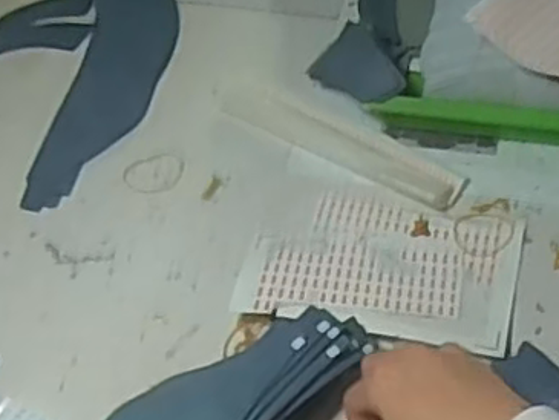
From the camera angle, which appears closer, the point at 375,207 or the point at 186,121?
the point at 375,207

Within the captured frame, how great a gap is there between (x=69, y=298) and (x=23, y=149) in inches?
5.78

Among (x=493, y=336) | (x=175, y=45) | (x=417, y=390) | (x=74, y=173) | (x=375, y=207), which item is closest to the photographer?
(x=417, y=390)

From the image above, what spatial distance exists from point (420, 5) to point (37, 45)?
0.328 m

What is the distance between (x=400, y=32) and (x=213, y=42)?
0.536ft

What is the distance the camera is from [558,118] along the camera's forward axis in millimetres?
612

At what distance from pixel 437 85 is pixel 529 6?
0.085 metres

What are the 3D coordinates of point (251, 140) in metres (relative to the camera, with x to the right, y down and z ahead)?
(-0.020, -0.052, 0.700)

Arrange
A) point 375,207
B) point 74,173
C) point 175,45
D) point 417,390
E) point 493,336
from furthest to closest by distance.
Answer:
1. point 175,45
2. point 74,173
3. point 375,207
4. point 493,336
5. point 417,390

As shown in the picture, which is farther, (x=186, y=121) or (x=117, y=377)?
(x=186, y=121)

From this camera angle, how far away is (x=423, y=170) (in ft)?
2.134

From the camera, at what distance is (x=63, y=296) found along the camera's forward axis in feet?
2.114

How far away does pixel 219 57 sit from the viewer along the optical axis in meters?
0.758

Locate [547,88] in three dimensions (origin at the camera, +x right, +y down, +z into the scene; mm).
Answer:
(177, -81, 599)

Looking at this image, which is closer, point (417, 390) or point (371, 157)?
point (417, 390)

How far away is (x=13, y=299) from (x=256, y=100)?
0.232 m

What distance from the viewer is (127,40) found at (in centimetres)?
79.2

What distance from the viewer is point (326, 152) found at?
677mm

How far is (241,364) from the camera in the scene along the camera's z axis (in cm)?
52.6

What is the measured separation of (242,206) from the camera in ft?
2.197

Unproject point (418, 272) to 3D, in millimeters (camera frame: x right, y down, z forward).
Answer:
(93, 41, 608)

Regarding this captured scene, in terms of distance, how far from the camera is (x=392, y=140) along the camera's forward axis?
0.676 meters

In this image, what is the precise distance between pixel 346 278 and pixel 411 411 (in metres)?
0.162
